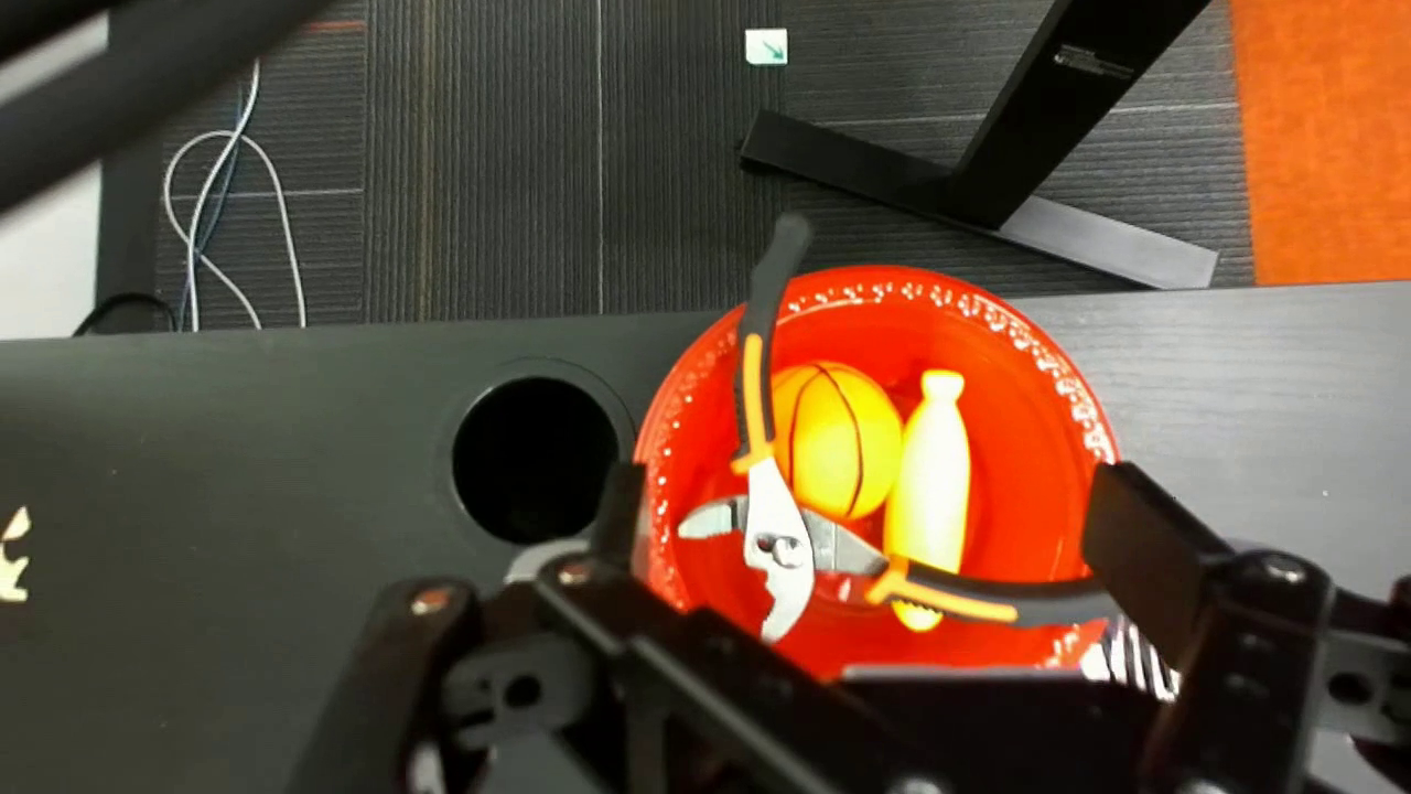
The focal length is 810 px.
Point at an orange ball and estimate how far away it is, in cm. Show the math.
Pixel: (837, 440)
Edges: (836, 362), (841, 521)
Size in the image = sqrt((841 - 836)^2 + (521 - 362)^2) = 159 px
Physical size ≈ 5.7 cm
Distance = focal length * physical size / size in the image = 810 * 5.7 / 159 = 29.0 cm
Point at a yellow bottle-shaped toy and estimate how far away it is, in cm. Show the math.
Pixel: (930, 474)
Edges: (921, 561), (939, 370)
Size in the image = sqrt((939 - 921)^2 + (561 - 370)^2) = 192 px
Physical size ≈ 7.0 cm
Distance = focal length * physical size / size in the image = 810 * 7.0 / 192 = 29.5 cm
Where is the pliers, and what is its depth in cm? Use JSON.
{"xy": [776, 528], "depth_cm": 27.9}
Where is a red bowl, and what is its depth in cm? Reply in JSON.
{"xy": [1052, 371], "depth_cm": 28.7}
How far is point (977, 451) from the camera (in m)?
0.317
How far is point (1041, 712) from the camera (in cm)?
9.0
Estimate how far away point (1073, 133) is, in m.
0.733
